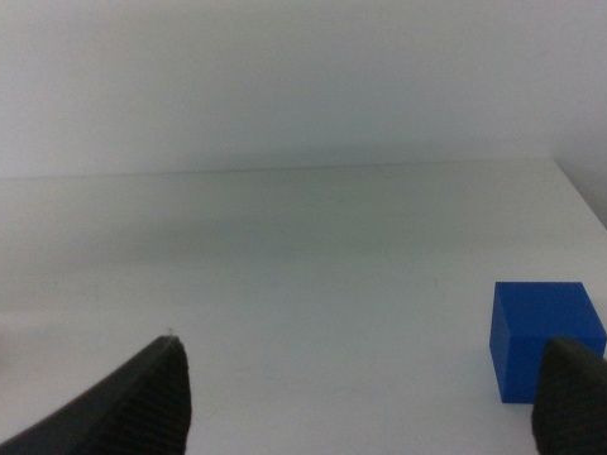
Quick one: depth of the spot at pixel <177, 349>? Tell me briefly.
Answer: The depth of the spot at pixel <177, 349> is 4.4 in.
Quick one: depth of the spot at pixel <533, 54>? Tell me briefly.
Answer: The depth of the spot at pixel <533, 54> is 23.2 in.
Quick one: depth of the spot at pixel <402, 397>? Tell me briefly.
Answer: The depth of the spot at pixel <402, 397> is 13.7 in.
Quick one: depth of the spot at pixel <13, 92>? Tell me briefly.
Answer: The depth of the spot at pixel <13, 92> is 25.2 in.
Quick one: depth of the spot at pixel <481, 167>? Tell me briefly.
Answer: The depth of the spot at pixel <481, 167> is 24.7 in.
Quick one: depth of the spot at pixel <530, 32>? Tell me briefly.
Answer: The depth of the spot at pixel <530, 32> is 22.8 in.
